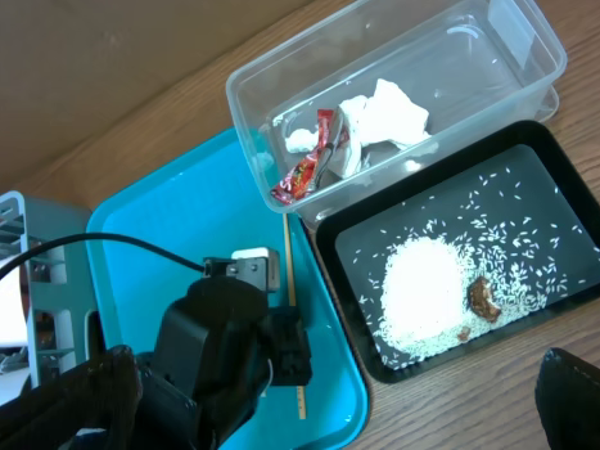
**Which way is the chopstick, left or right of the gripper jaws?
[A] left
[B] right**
[A] left

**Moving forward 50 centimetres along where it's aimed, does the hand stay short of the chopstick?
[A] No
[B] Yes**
[A] No

